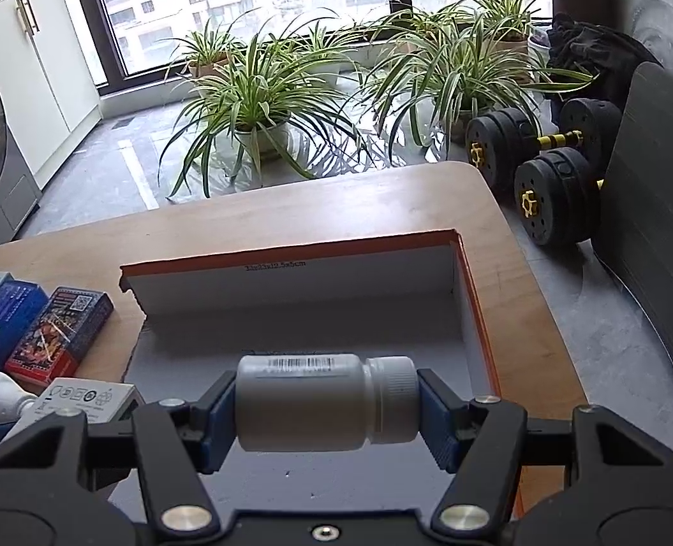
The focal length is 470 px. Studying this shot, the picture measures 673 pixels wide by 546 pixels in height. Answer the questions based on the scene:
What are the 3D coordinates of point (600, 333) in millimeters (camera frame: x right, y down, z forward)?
(434, 100, 694)

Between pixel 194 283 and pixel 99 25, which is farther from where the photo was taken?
pixel 99 25

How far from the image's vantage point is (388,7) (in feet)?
5.230

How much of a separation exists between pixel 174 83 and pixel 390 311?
175.3 centimetres

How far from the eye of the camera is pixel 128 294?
361mm

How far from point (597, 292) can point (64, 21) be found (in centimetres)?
194.3

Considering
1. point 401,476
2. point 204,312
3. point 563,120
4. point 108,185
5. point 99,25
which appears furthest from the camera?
point 99,25

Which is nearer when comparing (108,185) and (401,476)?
(401,476)

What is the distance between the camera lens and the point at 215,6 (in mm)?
1585

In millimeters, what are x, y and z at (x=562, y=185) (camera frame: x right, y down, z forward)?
(391, -151, 749)

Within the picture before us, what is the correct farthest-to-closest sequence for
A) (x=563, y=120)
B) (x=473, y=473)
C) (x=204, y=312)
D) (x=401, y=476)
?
(x=563, y=120), (x=204, y=312), (x=401, y=476), (x=473, y=473)

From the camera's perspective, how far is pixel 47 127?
138.4cm

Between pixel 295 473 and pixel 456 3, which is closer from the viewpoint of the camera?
pixel 295 473

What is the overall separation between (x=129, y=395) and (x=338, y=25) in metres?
1.766

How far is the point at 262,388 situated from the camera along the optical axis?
120 mm

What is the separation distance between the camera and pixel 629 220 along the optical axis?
69.9 cm

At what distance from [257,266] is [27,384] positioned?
0.645 feet

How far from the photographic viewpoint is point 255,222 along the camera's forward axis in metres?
0.400

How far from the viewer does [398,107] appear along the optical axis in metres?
1.041

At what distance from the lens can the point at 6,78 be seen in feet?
3.720

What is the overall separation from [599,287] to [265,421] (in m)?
0.805

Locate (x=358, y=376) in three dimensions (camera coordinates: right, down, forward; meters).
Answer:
(0.006, 0.027, 0.122)

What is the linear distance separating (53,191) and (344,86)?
1.019m
